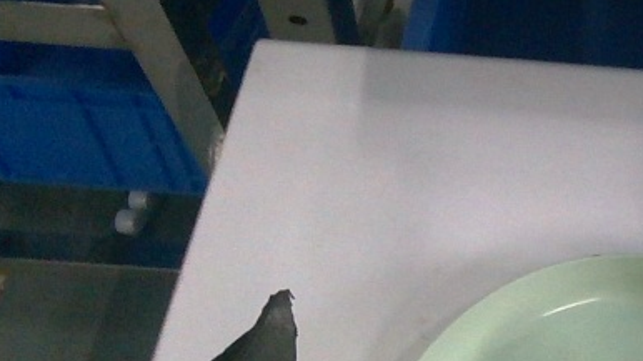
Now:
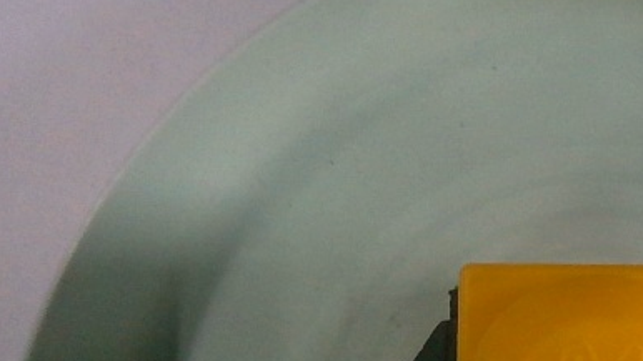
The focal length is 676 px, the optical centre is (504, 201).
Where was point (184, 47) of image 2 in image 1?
[397, 317]
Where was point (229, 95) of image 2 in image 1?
[445, 347]
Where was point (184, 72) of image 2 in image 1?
[398, 331]
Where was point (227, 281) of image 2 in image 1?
out of view
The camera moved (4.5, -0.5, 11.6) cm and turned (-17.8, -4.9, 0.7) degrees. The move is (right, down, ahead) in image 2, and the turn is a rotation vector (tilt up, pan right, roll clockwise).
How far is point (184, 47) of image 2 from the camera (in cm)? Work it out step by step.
Same point in image 1: (397, 317)
Lens distortion: small
Without the rotation = (397, 317) rotated by (17.8, 4.9, -0.7) degrees = (457, 106)
Parallax in x = 457 − 184 = 273 px
Pixels from centre = 457 − 504 = -47 px
Depth = (focal length × move right − pixels from centre × move ahead) / parallax = (676 × 4.5 − (-47) × 11.6) / 273 = (3042 − (-545.2)) / 273 = 3587.2 / 273 = 13.1 cm
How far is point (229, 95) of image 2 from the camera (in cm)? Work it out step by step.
Same point in image 1: (445, 347)
Lens distortion: small
Without the rotation = (445, 347) rotated by (17.8, 4.9, -0.7) degrees = (504, 135)
Parallax in x = 504 − 229 = 275 px
Pixels from centre = 504 − 504 = 0 px
Depth = (focal length × move right − pixels from centre × move ahead) / parallax = (676 × 4.5 − 0 × 11.6) / 275 = (3042 − 0) / 275 = 3042 / 275 = 11.1 cm
